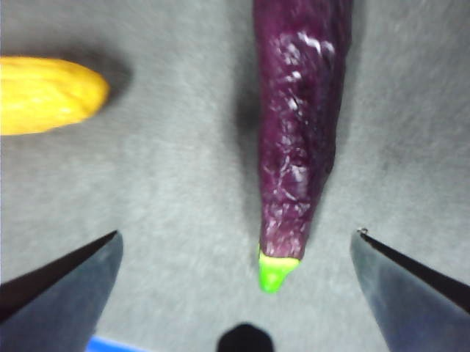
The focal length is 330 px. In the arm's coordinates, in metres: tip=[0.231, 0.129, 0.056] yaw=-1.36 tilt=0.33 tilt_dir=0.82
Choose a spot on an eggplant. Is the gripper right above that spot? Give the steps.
Eggplant: at (302, 36)
Going straight down, the gripper lands at: (257, 212)
Error right in the image ≈ 0.021 m
Error up in the image ≈ 0.080 m
Image right, in the arm's axes = (cos(yaw), sin(yaw)) = (cos(-1.36), sin(-1.36)) = (0.209, -0.978)
Image up, in the arm's axes = (-sin(yaw), cos(yaw)) = (0.978, 0.209)
Move = error right · image right + error up · image up = 0.021 · (0.209, -0.978) + 0.080 · (0.978, 0.209) = (0.083, -0.004) m
Goal = tip + move = (0.231, 0.129) + (0.083, -0.004) = (0.314, 0.125) m
Distance to move = √(0.083² + (-0.004)²) = 0.083 m
Lined up (within 0.02 m)? 0.083 ≥ 0.02, so no
